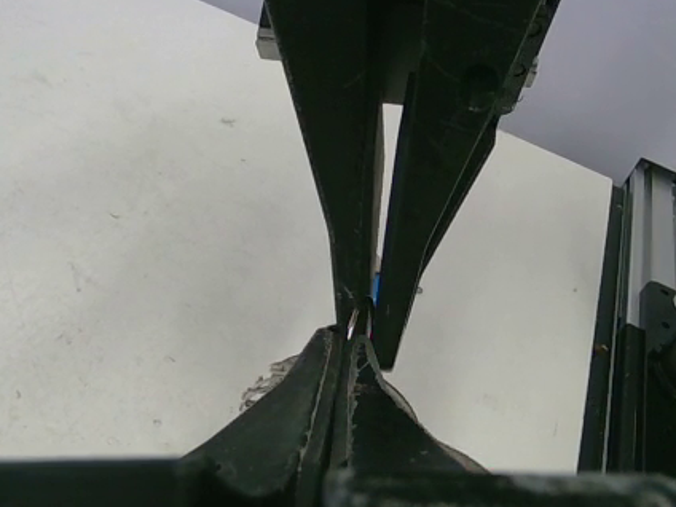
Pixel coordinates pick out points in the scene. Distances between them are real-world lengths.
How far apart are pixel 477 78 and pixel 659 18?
0.54 meters

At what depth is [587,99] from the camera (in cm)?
61.8

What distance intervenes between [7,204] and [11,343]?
10.8 centimetres

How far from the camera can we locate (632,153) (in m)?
0.63

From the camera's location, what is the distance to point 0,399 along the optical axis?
0.29 metres

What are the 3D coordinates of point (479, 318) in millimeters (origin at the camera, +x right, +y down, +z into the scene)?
(93, 43, 408)

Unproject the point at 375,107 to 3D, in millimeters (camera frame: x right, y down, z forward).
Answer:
(8, -30, 132)

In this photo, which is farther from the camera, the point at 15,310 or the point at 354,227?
the point at 15,310

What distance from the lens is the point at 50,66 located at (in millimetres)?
504

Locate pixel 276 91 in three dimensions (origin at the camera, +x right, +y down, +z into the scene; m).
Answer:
(-0.054, -0.143, 0.561)

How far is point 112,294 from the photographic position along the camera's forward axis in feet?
1.16

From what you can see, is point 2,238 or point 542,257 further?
point 542,257

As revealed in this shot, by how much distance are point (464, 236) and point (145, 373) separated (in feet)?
0.83

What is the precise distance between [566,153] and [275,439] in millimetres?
637

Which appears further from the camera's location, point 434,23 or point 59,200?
point 59,200

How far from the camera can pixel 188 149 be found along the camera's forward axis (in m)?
0.47

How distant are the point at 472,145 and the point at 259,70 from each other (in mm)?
482

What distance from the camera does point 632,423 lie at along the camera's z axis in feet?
1.21

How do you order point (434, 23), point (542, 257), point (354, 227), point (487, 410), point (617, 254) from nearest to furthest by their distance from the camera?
1. point (434, 23)
2. point (354, 227)
3. point (487, 410)
4. point (542, 257)
5. point (617, 254)

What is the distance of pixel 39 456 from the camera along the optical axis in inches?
10.87

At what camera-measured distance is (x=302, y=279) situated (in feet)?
1.30

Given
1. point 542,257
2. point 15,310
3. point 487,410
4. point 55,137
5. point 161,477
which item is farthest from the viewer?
point 542,257

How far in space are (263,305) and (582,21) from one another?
16.65 inches
